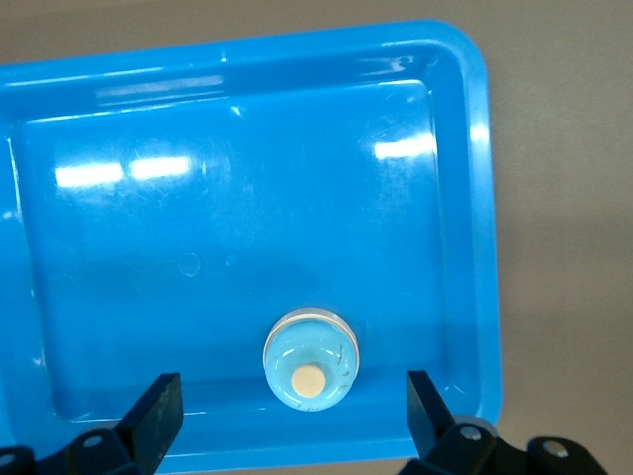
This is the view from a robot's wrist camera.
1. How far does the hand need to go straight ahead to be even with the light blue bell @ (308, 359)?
0.061 m
